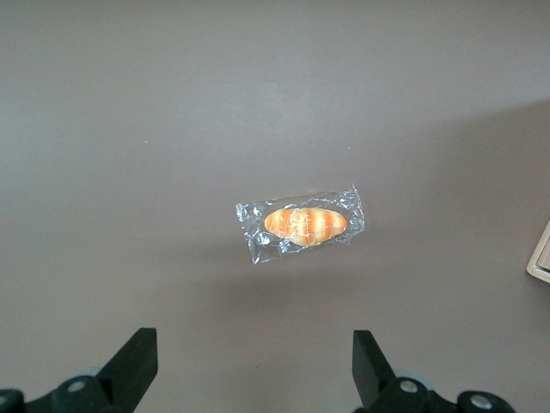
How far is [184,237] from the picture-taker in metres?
0.549

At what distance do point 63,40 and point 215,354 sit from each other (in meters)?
0.560

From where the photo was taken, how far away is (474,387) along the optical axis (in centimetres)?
58.6

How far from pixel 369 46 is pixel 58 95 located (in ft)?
1.615

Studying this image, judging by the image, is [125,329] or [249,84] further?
[125,329]

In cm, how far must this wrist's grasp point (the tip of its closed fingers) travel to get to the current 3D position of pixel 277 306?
41.5

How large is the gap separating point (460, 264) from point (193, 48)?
55.7 centimetres

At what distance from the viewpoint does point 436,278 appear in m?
0.563

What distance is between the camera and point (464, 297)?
568 millimetres

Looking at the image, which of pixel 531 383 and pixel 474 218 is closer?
pixel 474 218

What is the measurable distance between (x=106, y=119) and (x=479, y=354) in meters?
0.741

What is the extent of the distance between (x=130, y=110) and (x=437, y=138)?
1.616 ft

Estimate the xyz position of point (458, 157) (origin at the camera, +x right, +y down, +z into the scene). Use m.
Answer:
(0.295, -0.087, 0.539)

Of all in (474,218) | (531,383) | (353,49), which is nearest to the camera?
(353,49)

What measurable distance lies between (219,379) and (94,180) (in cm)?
39.7

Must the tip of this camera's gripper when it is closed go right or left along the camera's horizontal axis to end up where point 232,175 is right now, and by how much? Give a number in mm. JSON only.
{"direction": "left", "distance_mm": 60}

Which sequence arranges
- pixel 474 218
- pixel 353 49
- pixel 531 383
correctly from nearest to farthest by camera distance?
pixel 353 49 < pixel 474 218 < pixel 531 383

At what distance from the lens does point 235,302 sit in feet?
1.845

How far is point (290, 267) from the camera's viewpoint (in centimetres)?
55.5

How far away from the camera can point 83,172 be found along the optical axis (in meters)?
0.535

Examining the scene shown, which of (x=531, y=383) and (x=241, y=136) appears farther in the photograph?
(x=531, y=383)

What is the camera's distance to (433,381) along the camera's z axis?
58.5 cm

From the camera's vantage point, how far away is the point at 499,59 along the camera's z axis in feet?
1.703

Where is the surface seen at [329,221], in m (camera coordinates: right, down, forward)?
(0.081, 0.016, 0.517)

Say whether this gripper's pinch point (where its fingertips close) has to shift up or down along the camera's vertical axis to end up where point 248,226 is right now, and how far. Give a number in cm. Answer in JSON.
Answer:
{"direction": "up", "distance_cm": 2.7}

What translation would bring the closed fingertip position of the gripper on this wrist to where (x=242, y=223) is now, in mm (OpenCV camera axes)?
(-44, -33, 379)

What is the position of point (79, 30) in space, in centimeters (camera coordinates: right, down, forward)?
(-30.3, -27.7, 50.8)
